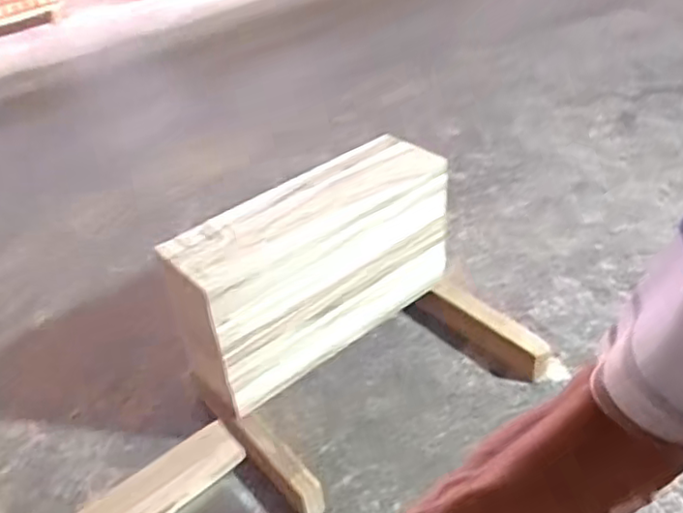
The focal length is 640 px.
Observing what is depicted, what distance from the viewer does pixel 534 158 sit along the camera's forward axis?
2170mm

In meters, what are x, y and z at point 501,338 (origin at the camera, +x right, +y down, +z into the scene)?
(0.411, 0.210, 1.643)

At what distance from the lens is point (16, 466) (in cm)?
148.5

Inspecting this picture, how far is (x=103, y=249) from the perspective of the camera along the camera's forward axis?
1960 millimetres

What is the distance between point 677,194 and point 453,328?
1.00 metres

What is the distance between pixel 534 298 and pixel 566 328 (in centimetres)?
12.3

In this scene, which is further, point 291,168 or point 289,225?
point 291,168

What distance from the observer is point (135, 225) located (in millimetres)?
2011

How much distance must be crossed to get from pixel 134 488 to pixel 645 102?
2301mm

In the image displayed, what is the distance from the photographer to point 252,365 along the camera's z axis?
4.485ft

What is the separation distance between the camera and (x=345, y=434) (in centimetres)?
147.2

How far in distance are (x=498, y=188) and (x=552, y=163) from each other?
9.60 inches

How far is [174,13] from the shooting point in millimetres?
2481

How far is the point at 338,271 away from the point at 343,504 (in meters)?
0.49

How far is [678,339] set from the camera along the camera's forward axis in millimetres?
305

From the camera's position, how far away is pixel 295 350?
1.44 meters

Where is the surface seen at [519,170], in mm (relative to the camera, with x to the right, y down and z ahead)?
(590, -284, 2130)

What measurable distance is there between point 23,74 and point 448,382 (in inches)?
67.11

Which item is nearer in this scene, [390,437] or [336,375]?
[390,437]

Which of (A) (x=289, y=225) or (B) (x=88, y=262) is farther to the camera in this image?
(B) (x=88, y=262)

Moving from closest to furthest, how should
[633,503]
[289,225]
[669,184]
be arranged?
[633,503], [289,225], [669,184]

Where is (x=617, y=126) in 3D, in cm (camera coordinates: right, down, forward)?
(97.5, -45.9, 226.0)

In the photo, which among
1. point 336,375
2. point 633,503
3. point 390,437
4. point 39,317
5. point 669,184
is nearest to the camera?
point 633,503
